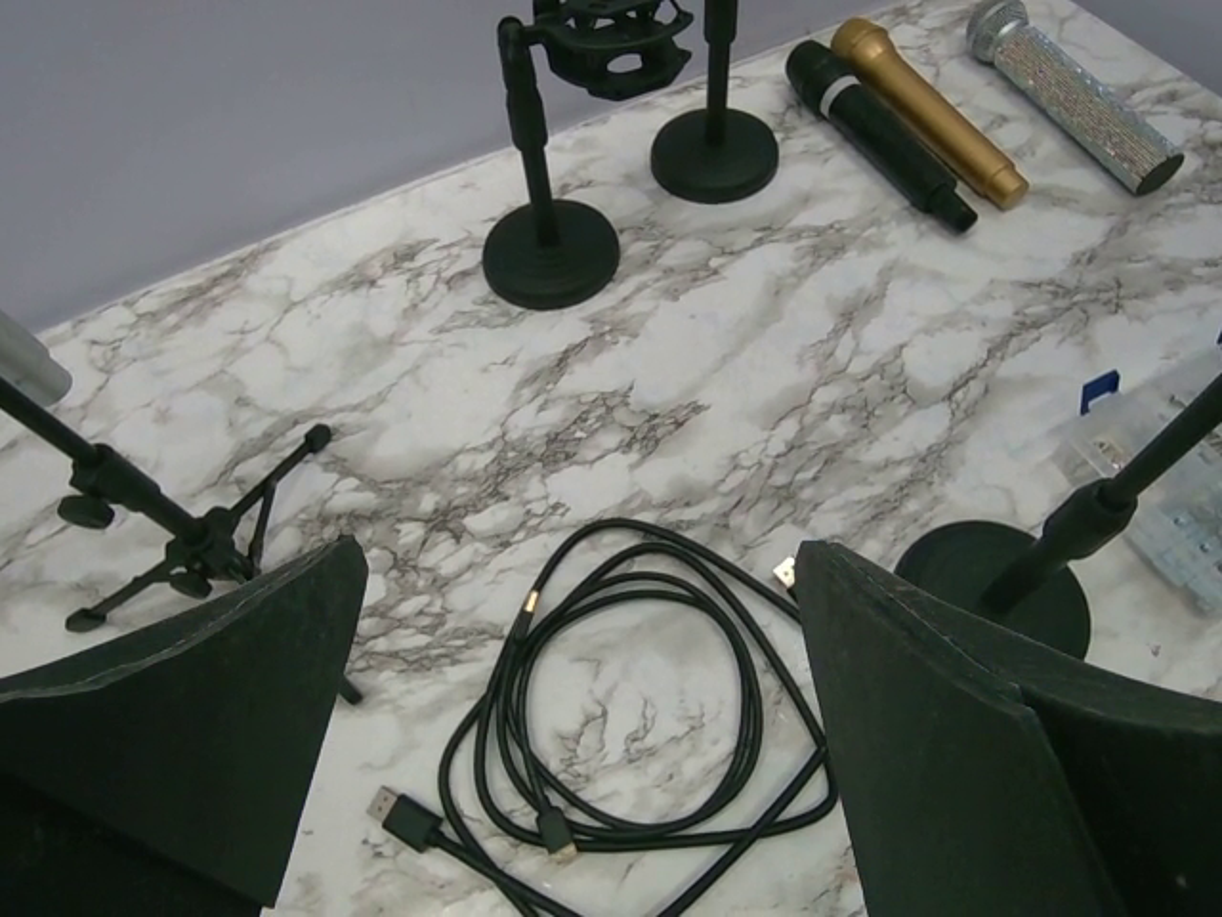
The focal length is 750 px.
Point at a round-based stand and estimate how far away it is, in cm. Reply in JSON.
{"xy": [697, 170], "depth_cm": 62.2}
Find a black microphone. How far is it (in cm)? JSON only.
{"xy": [825, 85], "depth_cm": 64.0}
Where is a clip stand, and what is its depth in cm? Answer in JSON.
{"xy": [1012, 577], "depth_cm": 38.8}
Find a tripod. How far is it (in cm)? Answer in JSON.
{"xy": [201, 553], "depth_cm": 41.8}
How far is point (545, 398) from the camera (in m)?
0.54
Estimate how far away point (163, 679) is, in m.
0.08
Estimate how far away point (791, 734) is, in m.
0.41
